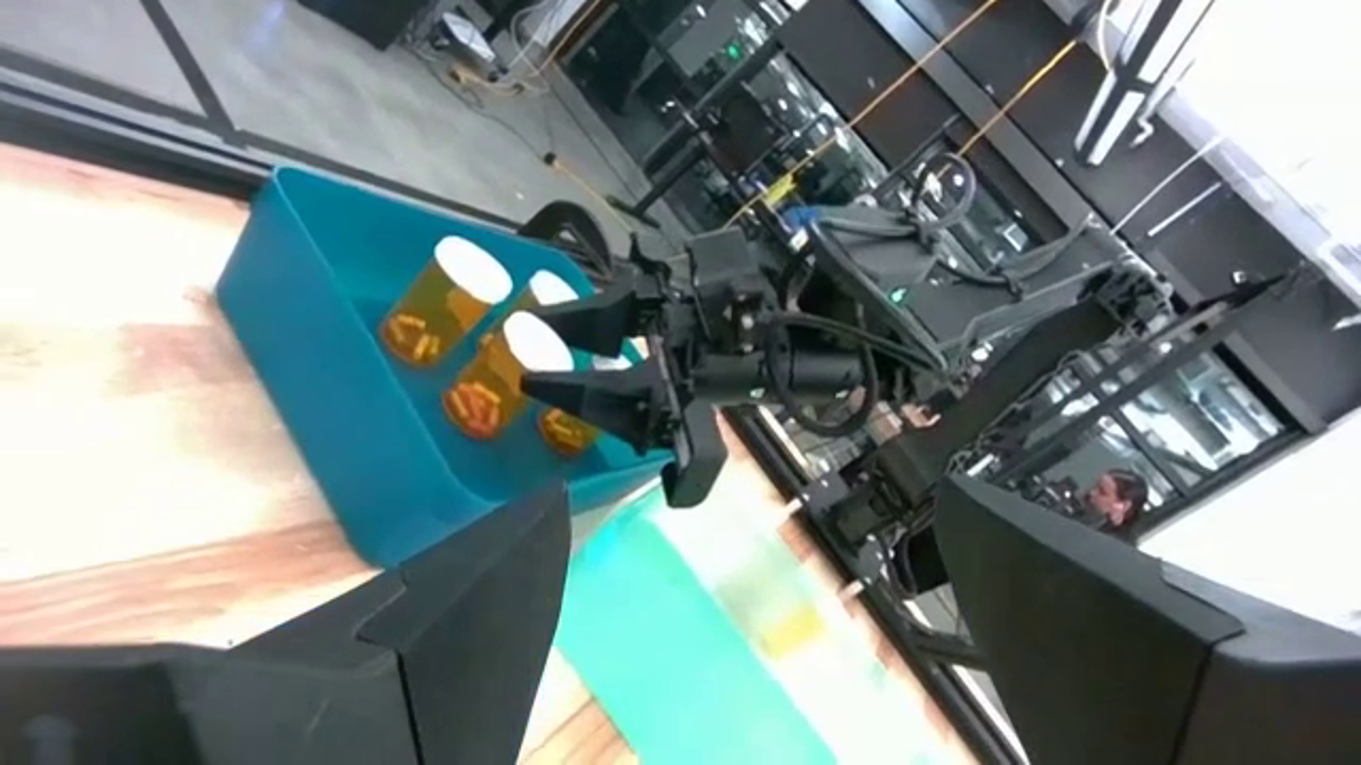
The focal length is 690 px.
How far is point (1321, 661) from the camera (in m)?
0.049
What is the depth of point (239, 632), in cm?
23.5
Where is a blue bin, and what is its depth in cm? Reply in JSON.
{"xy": [394, 489], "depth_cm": 27.6}
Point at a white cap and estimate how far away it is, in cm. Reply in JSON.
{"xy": [471, 266], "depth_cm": 39.4}
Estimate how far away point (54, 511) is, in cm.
21.6
